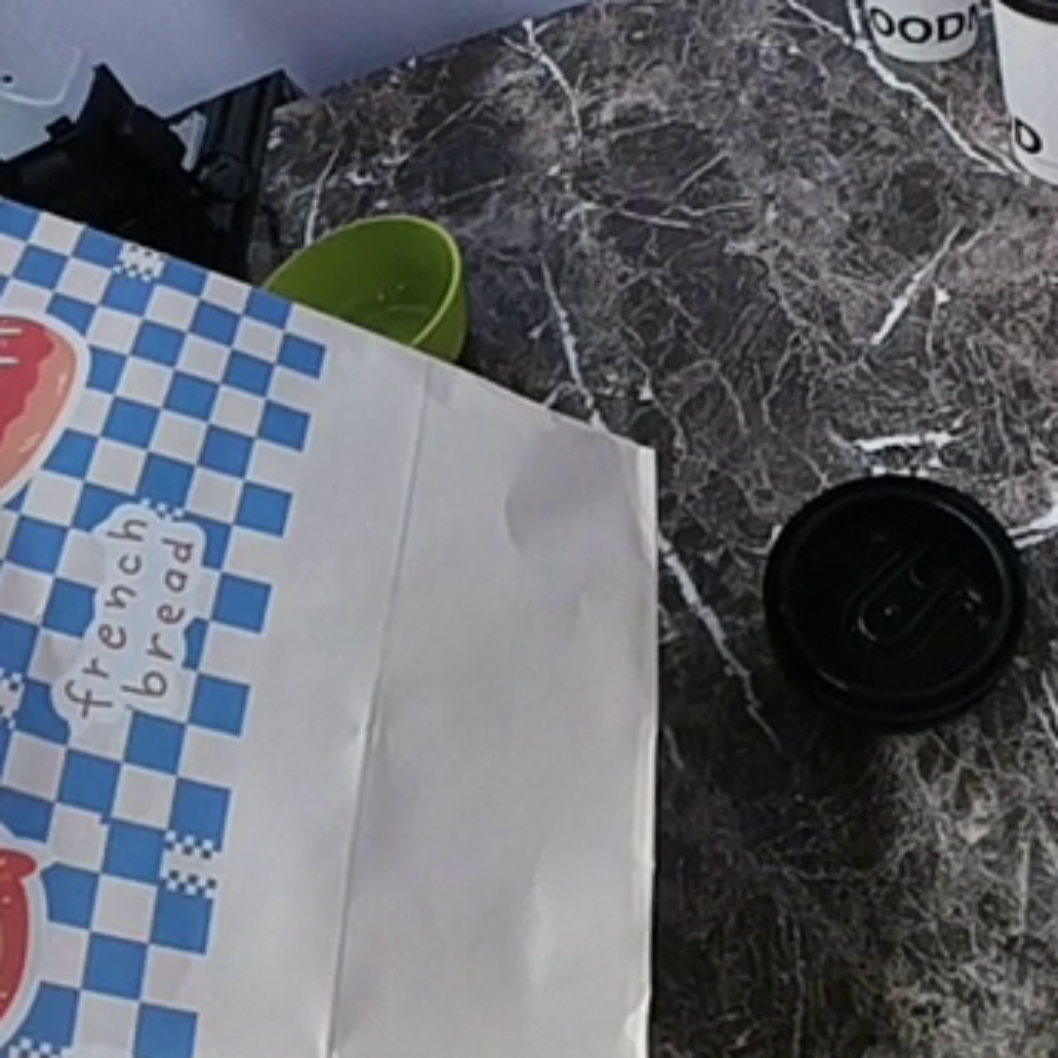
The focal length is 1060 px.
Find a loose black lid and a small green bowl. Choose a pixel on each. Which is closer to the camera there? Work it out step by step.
Loose black lid: at (893, 595), depth ≈ 35.2 cm
Small green bowl: at (370, 281), depth ≈ 50.9 cm
Depths: 35.2 < 50.9
Answer: loose black lid
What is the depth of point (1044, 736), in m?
0.33
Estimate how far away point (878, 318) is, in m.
0.44
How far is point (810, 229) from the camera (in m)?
0.47
